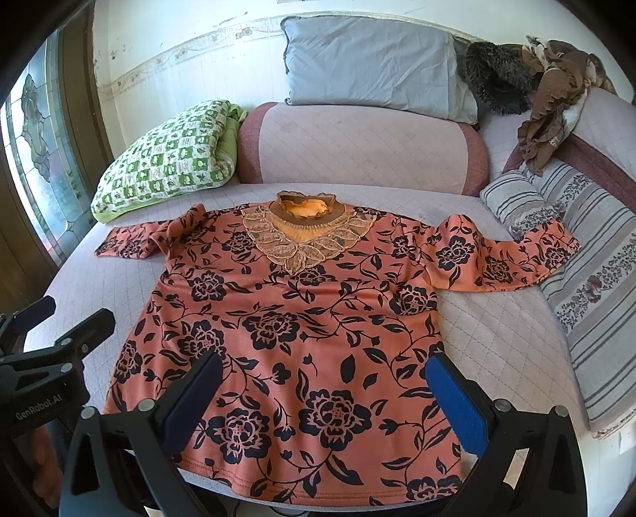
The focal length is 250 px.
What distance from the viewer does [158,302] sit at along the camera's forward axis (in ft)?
1.222

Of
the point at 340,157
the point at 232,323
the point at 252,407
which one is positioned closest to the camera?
the point at 252,407

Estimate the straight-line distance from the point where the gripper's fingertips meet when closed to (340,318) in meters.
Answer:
0.216

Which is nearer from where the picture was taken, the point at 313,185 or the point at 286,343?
the point at 286,343

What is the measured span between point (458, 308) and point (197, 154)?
709mm

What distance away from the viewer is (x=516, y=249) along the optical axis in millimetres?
431

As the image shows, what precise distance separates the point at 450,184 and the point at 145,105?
56.85 inches

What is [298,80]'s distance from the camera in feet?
2.002

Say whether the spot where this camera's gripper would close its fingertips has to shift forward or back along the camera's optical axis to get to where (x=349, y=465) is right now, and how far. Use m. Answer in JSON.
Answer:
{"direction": "forward", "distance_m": 0.075}

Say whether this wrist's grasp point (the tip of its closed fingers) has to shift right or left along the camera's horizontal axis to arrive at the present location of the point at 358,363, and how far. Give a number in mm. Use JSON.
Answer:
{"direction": "right", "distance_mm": 49}

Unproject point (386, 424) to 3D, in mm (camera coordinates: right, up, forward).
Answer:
(78, -167, 234)

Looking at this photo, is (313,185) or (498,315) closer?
(498,315)

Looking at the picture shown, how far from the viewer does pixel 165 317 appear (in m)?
0.352

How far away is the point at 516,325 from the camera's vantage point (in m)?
0.317

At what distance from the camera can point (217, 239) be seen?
0.491 meters

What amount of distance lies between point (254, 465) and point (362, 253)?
14.93 inches

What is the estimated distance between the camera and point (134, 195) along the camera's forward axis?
0.557 metres

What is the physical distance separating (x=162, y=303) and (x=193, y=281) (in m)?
0.072

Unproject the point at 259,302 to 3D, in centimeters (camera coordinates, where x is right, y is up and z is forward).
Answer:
(-9.4, -3.9, 37.9)

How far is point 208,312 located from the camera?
36.3cm

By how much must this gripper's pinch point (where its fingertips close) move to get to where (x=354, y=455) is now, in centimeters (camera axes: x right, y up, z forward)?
(3.8, -15.5, 8.3)

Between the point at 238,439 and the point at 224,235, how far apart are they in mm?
406

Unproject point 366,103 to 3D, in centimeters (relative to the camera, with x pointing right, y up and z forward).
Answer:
(15.6, 56.3, 63.6)

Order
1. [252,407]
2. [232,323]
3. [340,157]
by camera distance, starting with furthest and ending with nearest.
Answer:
[340,157]
[232,323]
[252,407]

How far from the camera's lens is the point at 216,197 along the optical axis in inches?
24.81

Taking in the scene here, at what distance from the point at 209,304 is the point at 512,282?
0.569 metres

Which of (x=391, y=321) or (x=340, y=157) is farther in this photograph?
(x=340, y=157)
